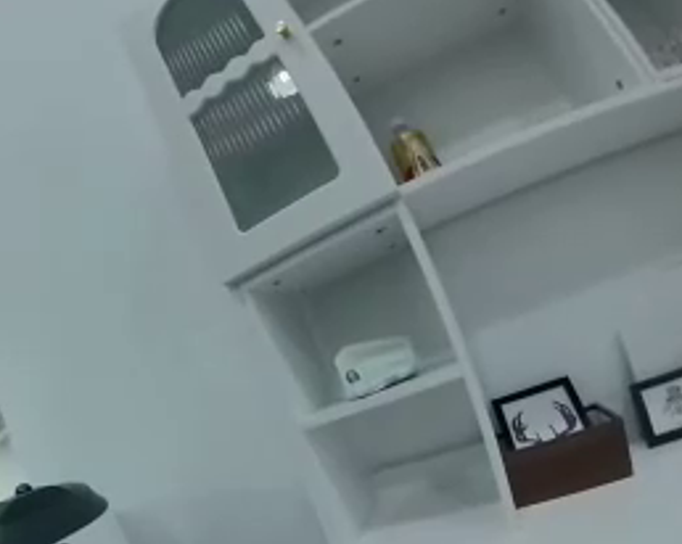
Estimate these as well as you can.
The point at (19, 273) vs the point at (421, 455): is the first one farther from the camera? Yes or no?
yes
I need to know which of the point at (257, 492) and the point at (144, 310) is farther from the camera.
the point at (144, 310)
Of the point at (405, 452) and the point at (43, 260), which has the smaller depth?
the point at (405, 452)
What is the depth value of the point at (440, 104) in mm?
approx. 832mm
